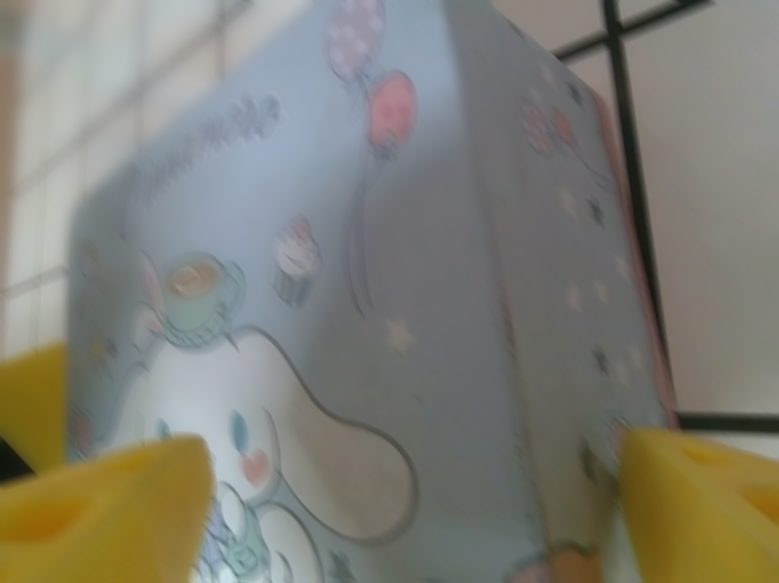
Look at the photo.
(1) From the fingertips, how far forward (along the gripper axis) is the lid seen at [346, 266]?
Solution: 1.6 cm
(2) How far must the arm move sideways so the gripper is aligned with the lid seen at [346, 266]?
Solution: 1.2 cm to the left
